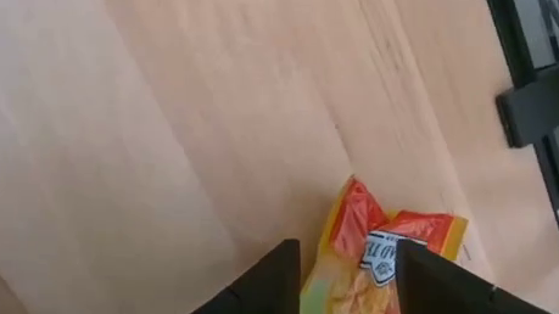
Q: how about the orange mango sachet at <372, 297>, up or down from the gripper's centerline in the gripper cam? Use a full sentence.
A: To point straight at the orange mango sachet at <372, 297>, the robot's hand shifts in its camera picture down.
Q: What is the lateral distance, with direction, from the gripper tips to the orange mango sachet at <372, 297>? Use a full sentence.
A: The horizontal offset in the image from the tool tip to the orange mango sachet at <372, 297> is 0.7 cm right.
